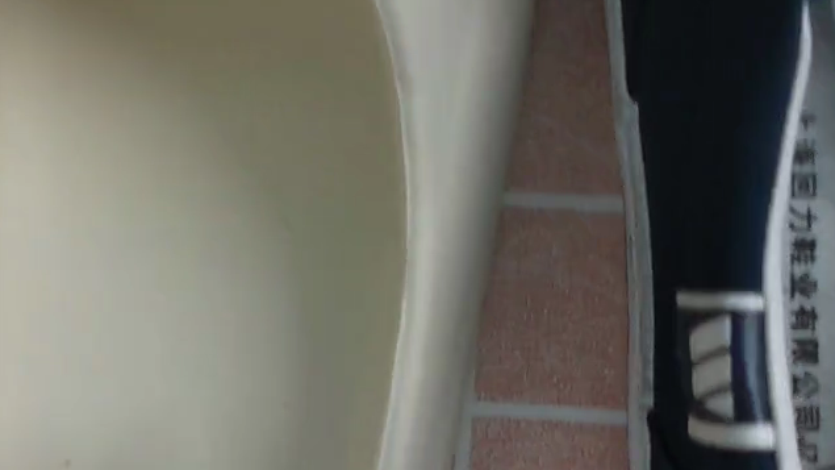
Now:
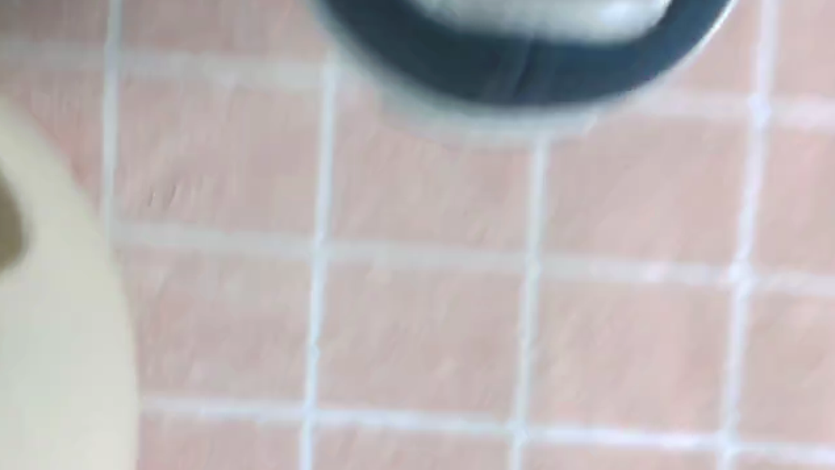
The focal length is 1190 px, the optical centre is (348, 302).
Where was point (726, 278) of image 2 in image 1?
out of view
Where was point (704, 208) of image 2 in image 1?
out of view
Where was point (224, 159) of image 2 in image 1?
out of view
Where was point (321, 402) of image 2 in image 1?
out of view
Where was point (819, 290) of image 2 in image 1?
out of view
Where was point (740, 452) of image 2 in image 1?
out of view
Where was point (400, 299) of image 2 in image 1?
out of view
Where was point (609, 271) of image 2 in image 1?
out of view
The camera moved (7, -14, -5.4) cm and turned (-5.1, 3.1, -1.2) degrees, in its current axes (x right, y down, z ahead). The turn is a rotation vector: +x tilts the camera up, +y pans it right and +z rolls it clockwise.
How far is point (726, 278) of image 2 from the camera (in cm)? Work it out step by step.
Match in image 1: out of view, so can't triangulate
Depth ≈ 26.9 cm
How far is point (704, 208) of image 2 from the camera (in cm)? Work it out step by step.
Match in image 1: out of view, so can't triangulate
Depth ≈ 26.7 cm
